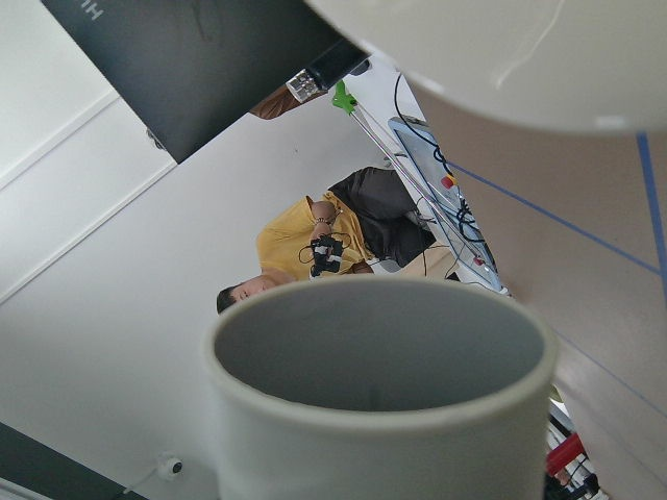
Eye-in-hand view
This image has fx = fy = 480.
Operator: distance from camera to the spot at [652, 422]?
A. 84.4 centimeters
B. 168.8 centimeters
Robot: A.
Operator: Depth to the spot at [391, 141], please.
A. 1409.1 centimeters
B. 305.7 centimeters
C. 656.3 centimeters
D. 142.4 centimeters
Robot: D.
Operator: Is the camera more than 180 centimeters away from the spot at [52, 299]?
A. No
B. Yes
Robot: B.
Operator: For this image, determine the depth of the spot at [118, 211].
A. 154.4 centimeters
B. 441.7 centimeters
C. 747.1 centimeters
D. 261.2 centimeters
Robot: D.
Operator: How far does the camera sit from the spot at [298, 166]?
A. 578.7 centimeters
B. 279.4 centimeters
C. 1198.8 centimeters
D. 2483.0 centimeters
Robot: B.
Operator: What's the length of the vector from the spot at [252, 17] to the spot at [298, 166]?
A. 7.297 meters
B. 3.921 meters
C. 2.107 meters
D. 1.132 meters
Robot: C.
